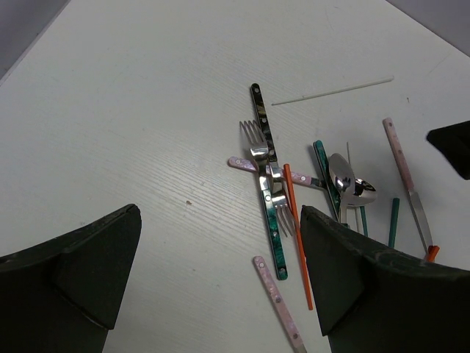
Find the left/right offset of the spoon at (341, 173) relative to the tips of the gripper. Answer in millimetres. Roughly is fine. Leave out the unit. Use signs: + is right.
+157
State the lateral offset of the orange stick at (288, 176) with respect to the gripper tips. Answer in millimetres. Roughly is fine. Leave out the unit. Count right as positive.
+81
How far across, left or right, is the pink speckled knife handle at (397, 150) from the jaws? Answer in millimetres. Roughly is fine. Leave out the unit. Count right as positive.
+265
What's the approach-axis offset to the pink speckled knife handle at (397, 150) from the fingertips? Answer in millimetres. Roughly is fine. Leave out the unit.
236
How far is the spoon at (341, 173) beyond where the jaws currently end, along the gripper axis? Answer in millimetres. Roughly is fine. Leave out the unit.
174
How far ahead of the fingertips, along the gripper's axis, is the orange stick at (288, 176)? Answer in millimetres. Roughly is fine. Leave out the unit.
160
